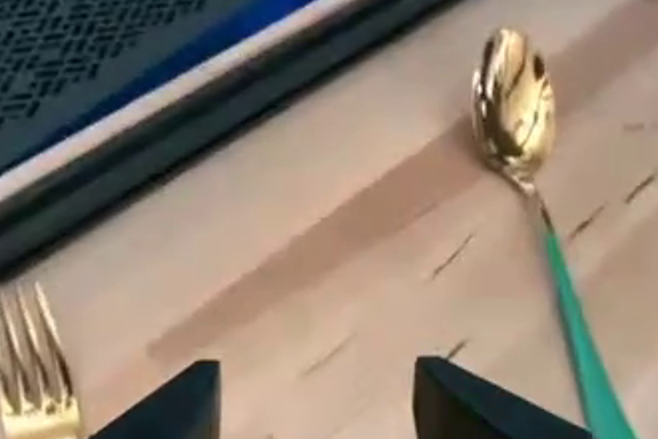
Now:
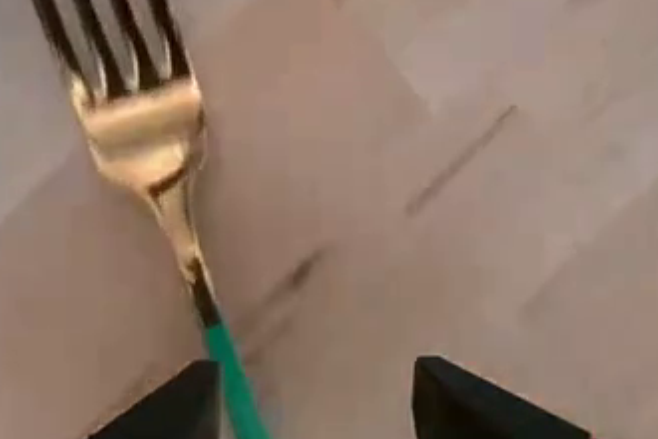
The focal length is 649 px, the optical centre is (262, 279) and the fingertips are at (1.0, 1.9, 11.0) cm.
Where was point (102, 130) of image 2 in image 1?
[15, 435]
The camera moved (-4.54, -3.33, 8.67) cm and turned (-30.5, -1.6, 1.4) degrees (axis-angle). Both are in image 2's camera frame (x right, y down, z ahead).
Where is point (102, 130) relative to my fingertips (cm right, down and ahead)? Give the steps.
Same point in image 1: (15, 435)
Lens distortion: small
With the camera's turn undone = (15, 435) rotated by (30.5, 1.6, -1.4) degrees = (32, 87)
Shift in x = 32 − 102 = -70 px
Pixels from centre = 32 − 262 = -230 px
Depth = (focal length × move right − pixels from centre × move ahead) / shift = (649 × (-4.54) − (-230) × 8.67) / (-70) = (-2946.46 − (-1994.1)) / (-70) = -952.36 / (-70) = 13.6 cm
Right of the camera = (x − centre x) × depth / focal length = (102 − 262) × 13.6 / 649 = -3.4 cm
Down from the camera = (y − centre y) × depth / focal length = (130 − 279) × 13.6 / 649 = -3.1 cm
Offset = (right, down, depth) − fingertips = (-3.4, -3.1, 13.6) − (1.0, 1.9, 11.0) = (-4.4, -5.0, 2.6) cm
Is that point where the fingertips would close? no
